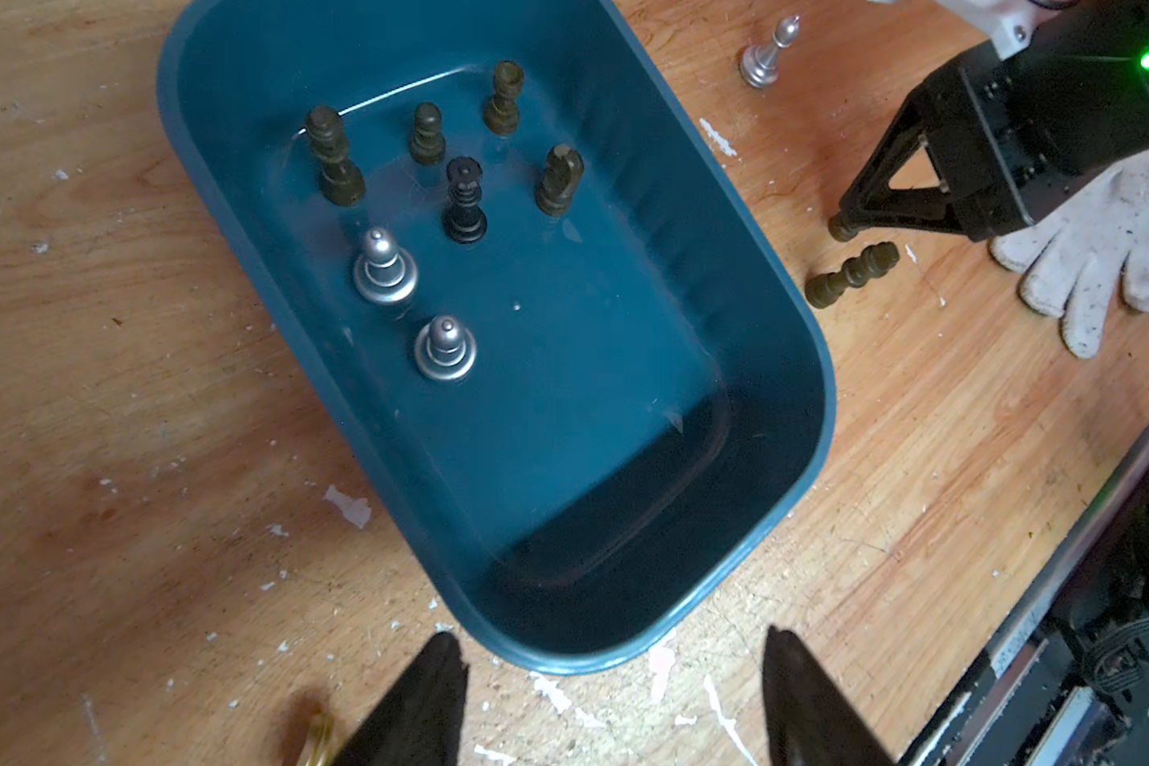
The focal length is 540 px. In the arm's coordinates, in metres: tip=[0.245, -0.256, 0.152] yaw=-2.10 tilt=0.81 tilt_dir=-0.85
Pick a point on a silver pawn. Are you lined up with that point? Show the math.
Silver pawn: pixel (760, 57)
Spot straight below the gripper: (502, 582)
Offset right in the picture ~ 0.135 m
Offset up in the picture ~ 0.265 m
Picture right, in the arm's axes = (cos(yaw), sin(yaw)) = (cos(-2.10), sin(-2.10)) = (-0.505, -0.863)
Picture up, in the arm's axes = (-sin(yaw), cos(yaw)) = (0.863, -0.505)
Move = offset right * picture right + offset up * picture up = 0.135 * (-0.505, -0.863) + 0.265 * (0.863, -0.505) = (0.161, -0.250) m
Goal = tip + move = (0.245, -0.256) + (0.161, -0.250) = (0.406, -0.506) m
Distance to move = sqrt(0.161**2 + (-0.250)**2) = 0.297 m
Lined up (within 0.02 m)? 0.297 >= 0.02, so no
